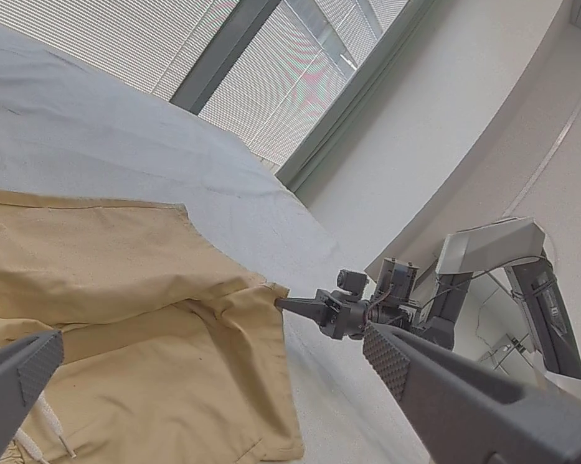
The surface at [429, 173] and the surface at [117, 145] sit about 1.93 m from each other.
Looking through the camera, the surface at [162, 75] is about 1.29 m away.
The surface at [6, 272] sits 0.18 m from the camera.
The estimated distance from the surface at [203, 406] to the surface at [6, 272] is 0.23 m.
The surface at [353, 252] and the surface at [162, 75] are 1.60 m apart.
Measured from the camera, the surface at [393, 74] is 2.08 m away.
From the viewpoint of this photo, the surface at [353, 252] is 2.21 m away.
